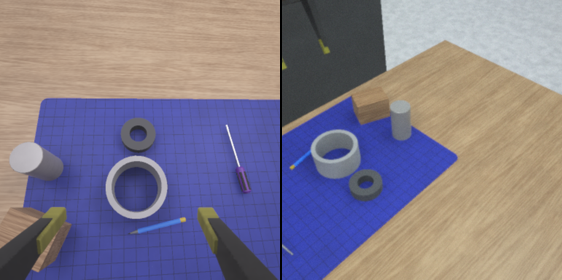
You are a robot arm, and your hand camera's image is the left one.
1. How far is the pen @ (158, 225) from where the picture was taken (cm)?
30.6 centimetres.
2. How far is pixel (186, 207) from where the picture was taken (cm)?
32.3 centimetres.
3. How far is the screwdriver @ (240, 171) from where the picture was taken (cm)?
33.3 centimetres.
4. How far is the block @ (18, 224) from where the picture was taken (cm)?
25.9 centimetres.
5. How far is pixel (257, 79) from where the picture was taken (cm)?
42.3 centimetres.
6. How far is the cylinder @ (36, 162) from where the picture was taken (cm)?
26.0 centimetres.
